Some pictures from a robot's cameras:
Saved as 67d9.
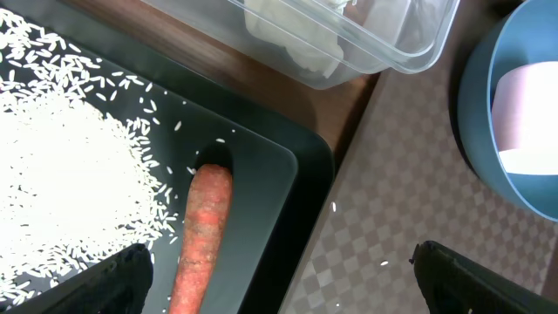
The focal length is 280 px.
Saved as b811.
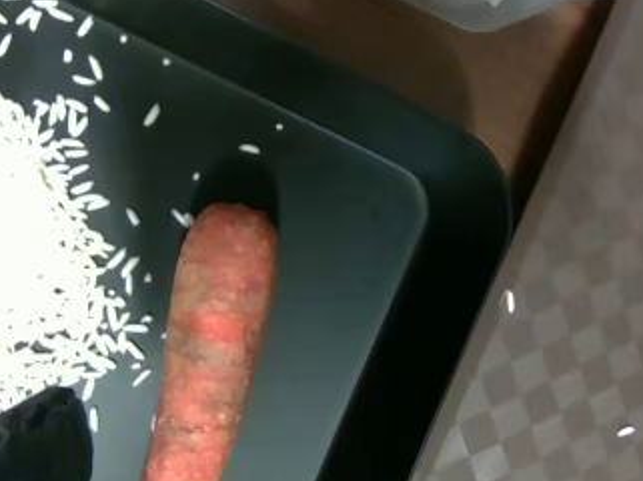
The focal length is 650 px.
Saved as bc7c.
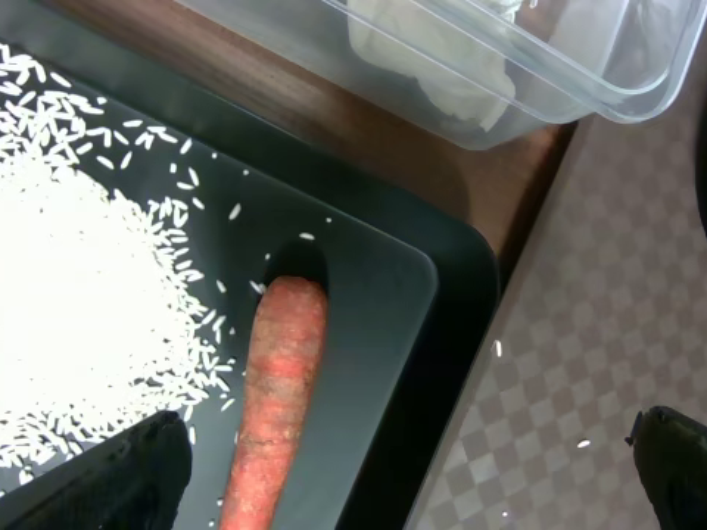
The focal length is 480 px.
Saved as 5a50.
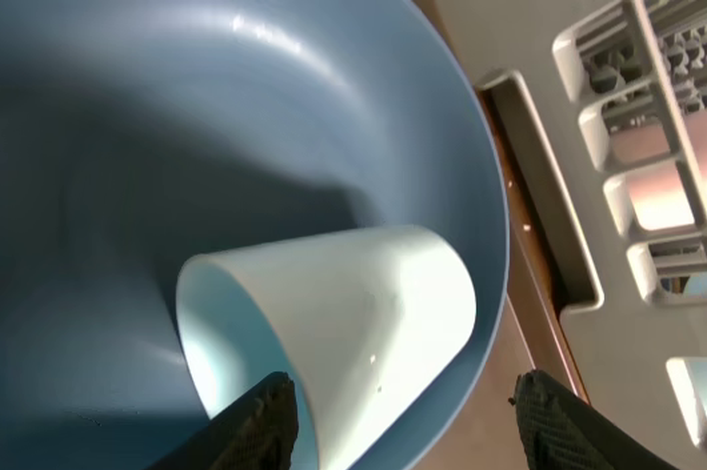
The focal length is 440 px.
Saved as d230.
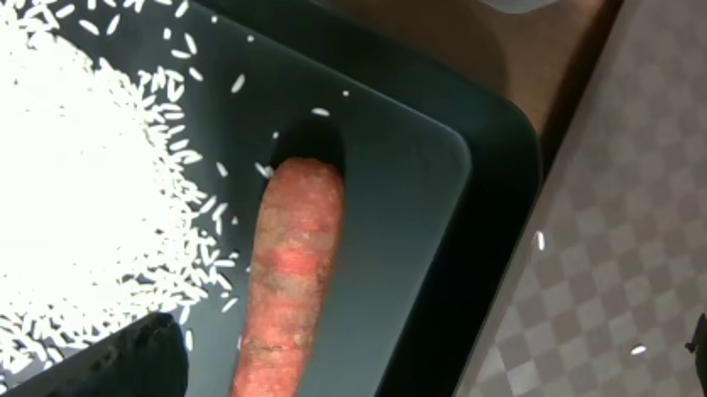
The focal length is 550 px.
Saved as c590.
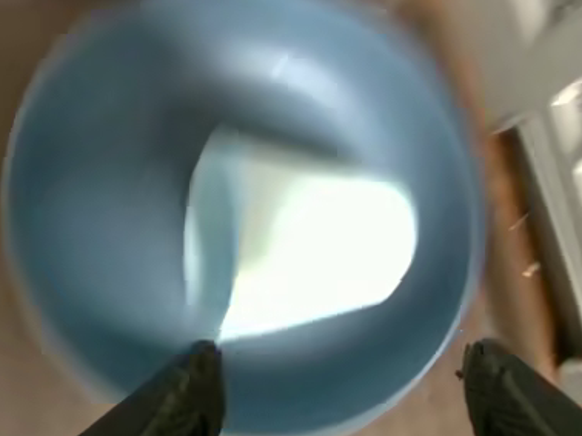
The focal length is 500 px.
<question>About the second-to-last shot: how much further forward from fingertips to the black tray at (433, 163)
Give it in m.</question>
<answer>0.118</answer>
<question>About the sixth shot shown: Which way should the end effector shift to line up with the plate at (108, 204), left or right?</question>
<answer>left</answer>
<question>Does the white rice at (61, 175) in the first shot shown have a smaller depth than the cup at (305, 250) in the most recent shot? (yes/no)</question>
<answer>yes</answer>
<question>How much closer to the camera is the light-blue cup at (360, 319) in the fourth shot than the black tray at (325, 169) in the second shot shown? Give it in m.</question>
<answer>0.091</answer>
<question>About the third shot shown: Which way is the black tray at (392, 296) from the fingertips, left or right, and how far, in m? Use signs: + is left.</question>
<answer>0.007</answer>
